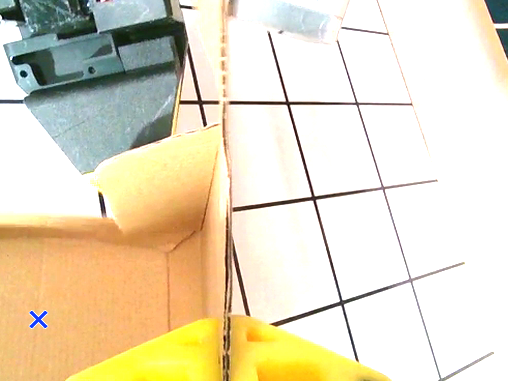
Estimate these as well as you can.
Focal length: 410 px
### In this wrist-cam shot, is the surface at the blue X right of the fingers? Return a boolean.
False

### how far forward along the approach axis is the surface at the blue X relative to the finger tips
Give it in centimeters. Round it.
12 centimetres

